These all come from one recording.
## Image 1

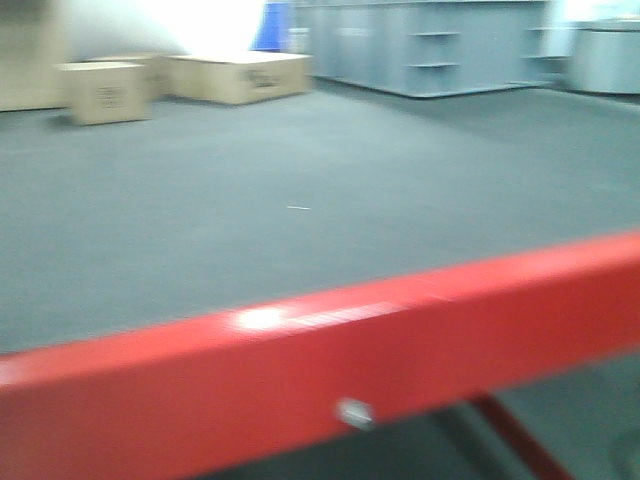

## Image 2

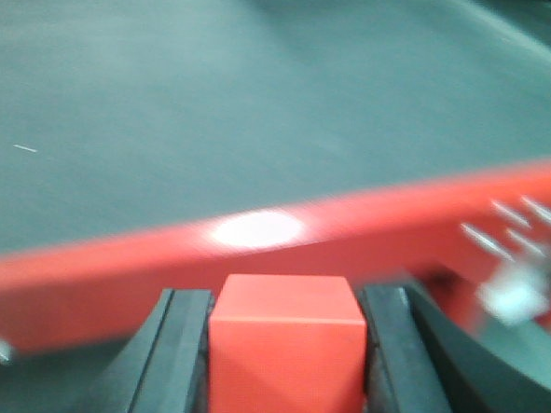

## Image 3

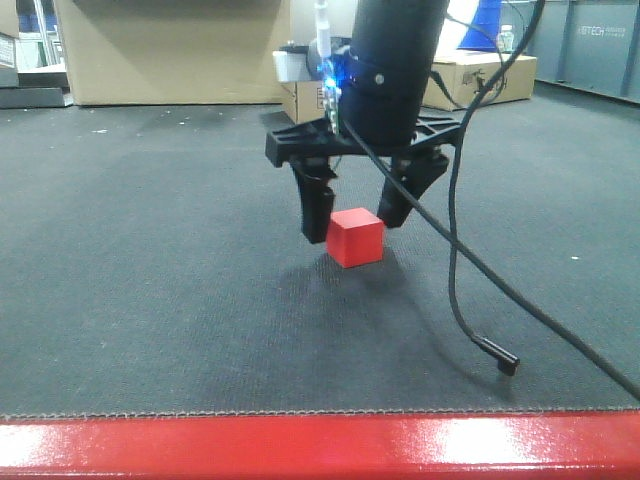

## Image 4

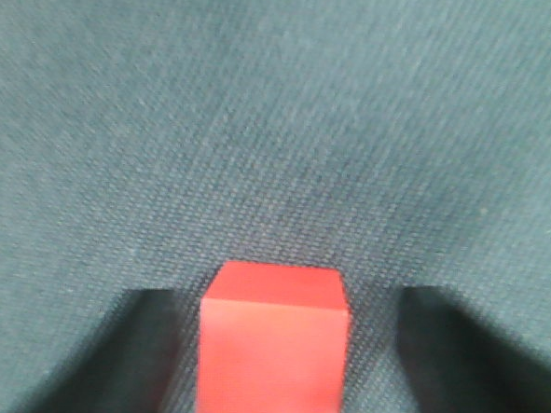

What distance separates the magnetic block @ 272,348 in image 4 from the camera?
around 107 mm
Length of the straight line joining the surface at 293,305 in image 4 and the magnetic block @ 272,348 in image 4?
around 11 mm
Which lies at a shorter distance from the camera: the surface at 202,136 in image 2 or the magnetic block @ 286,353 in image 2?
the magnetic block @ 286,353 in image 2
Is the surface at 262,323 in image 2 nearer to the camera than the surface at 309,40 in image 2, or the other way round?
the surface at 262,323 in image 2
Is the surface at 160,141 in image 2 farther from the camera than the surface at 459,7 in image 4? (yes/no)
yes
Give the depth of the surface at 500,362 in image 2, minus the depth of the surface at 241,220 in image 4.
-54 mm
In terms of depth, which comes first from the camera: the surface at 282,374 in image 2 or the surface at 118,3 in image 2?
the surface at 282,374 in image 2
